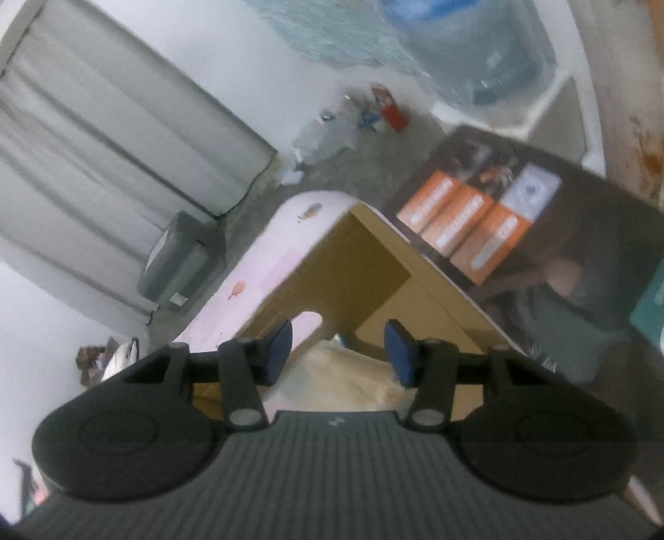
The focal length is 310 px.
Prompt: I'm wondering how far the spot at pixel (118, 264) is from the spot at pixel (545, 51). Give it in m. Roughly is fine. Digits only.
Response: 2.9

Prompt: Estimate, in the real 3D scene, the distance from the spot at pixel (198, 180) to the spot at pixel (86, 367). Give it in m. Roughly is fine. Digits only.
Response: 2.1

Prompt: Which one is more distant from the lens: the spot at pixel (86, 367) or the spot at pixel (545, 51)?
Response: spot at pixel (86, 367)

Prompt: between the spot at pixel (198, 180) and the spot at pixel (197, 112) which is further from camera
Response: spot at pixel (198, 180)

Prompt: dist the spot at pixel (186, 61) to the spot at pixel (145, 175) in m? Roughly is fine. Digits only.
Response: 0.9

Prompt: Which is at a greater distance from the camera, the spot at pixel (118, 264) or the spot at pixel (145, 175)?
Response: spot at pixel (118, 264)

